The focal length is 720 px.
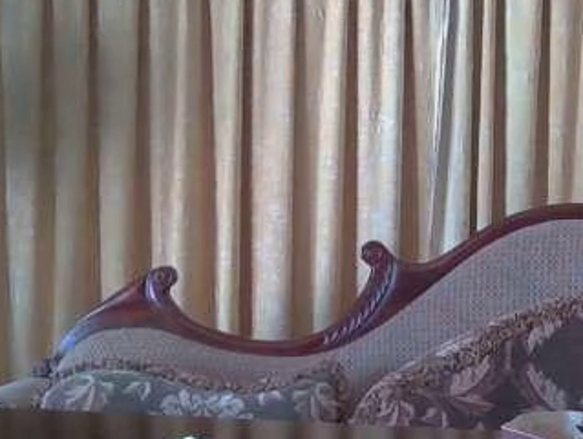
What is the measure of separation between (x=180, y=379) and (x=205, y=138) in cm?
102.3

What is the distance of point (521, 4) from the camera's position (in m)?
2.269

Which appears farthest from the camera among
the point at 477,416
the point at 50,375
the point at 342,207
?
the point at 342,207

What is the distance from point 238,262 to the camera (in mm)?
2408

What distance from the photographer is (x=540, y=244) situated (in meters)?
1.686

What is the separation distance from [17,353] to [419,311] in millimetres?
1518

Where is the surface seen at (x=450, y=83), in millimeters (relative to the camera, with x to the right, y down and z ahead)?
(506, -428, 2268)

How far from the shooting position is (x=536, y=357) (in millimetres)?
1435

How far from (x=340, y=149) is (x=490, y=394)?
1.110 meters

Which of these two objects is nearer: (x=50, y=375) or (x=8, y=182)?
(x=50, y=375)

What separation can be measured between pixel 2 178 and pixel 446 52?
1.539 metres

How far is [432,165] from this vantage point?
2.287m

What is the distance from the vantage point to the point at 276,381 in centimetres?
164.3

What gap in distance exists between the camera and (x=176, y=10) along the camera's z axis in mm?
2477

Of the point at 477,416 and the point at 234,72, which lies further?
the point at 234,72

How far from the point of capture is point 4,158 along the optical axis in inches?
101.90

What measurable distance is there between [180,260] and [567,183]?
1289mm

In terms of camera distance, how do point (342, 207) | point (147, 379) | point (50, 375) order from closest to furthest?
point (147, 379) → point (50, 375) → point (342, 207)

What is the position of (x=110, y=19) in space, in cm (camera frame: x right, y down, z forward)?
(-57.8, -64.7, 253.0)

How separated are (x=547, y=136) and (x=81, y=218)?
1.580 metres

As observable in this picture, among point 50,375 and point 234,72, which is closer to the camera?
point 50,375

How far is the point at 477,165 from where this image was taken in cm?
227.6

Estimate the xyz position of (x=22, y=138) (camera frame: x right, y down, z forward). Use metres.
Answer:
(-0.885, -0.262, 2.576)
